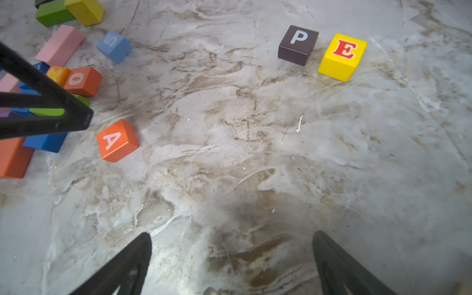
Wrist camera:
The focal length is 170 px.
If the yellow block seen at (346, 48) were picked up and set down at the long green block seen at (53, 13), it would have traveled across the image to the left.
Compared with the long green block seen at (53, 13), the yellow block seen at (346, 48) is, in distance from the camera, closer.
